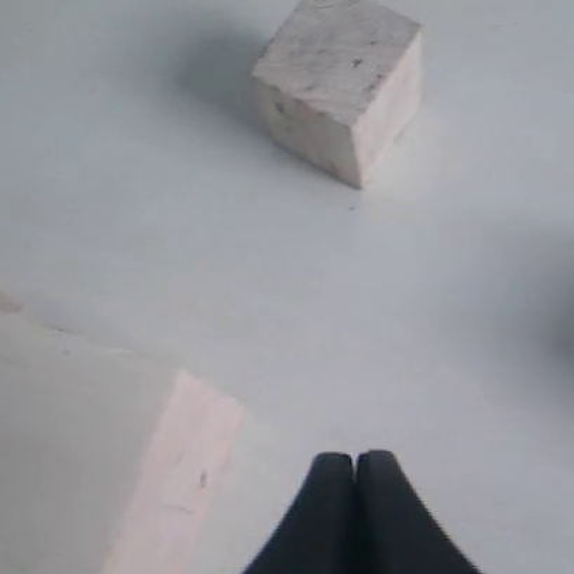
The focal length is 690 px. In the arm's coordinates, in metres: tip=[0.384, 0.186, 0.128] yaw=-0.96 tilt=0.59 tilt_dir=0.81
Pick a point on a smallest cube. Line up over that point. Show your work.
Smallest cube: pixel (337, 76)
Going straight down, the gripper lands at: (392, 483)
Gap right in the image ≈ -0.019 m
Gap up in the image ≈ 0.150 m
Image right, in the arm's axes = (cos(yaw), sin(yaw)) = (cos(-0.96), sin(-0.96)) = (0.574, -0.819)
Image up, in the arm's axes = (-sin(yaw), cos(yaw)) = (0.819, 0.574)
Move = gap right × image right + gap up × image up = -0.019 × (0.574, -0.819) + 0.150 × (0.819, 0.574) = (0.112, 0.102) m
New position = tip + move = (0.384, 0.186) + (0.112, 0.102) = (0.496, 0.288) m
Distance to move = √(0.112² + 0.102²) = 0.151 m
Lined up already (within 0.02 m)? 0.151 ≥ 0.02, so no
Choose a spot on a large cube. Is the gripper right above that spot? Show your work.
Large cube: pixel (61, 457)
Going straight down, the gripper lands at: (392, 483)
Gap right in the image ≈ -0.092 m
Gap up in the image ≈ 0.007 m
Image right, in the arm's axes = (cos(yaw), sin(yaw)) = (cos(-0.96), sin(-0.96)) = (0.574, -0.819)
Image up, in the arm's axes = (-sin(yaw), cos(yaw)) = (0.819, 0.574)
Move = gap right × image right + gap up × image up = -0.092 × (0.574, -0.819) + 0.007 × (0.819, 0.574) = (-0.047, 0.079) m
New position = tip + move = (0.384, 0.186) + (-0.047, 0.079) = (0.337, 0.265) m
Distance to move = √((-0.047)² + 0.079²) = 0.092 m
Lined up (within 0.02 m)? 0.092 ≥ 0.02, so no
